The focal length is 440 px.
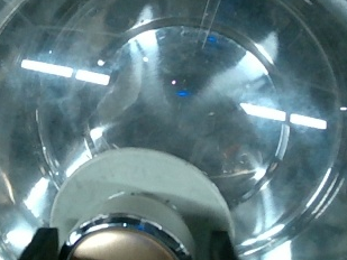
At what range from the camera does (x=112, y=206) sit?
14.3cm

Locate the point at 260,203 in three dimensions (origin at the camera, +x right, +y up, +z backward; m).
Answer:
(0.054, -0.046, -0.280)

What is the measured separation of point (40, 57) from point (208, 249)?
0.138 m

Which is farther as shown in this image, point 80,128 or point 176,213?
point 80,128

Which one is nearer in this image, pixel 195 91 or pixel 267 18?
pixel 267 18

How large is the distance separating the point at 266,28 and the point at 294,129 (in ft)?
0.211

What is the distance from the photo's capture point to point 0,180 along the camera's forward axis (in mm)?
238

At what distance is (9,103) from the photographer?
236 mm

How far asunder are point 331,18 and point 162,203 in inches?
4.19

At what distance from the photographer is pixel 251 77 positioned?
0.264 meters

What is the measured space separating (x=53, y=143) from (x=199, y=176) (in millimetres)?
143

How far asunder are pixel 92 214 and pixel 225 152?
153 millimetres

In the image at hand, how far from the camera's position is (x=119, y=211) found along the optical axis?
140 mm

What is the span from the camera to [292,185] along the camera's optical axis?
26.9 centimetres

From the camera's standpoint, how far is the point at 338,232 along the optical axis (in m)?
0.232

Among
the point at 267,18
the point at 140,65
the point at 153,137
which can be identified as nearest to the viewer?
the point at 267,18

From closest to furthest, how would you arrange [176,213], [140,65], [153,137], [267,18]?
1. [176,213]
2. [267,18]
3. [140,65]
4. [153,137]

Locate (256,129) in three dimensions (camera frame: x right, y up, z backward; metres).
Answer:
(0.052, 0.001, -0.274)

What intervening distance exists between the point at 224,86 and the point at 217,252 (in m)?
0.142

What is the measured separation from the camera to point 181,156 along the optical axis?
28.8 cm

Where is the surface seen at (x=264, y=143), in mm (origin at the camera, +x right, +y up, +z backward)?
(57, -8, -275)

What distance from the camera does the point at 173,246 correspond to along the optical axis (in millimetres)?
136

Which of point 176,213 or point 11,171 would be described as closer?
point 176,213
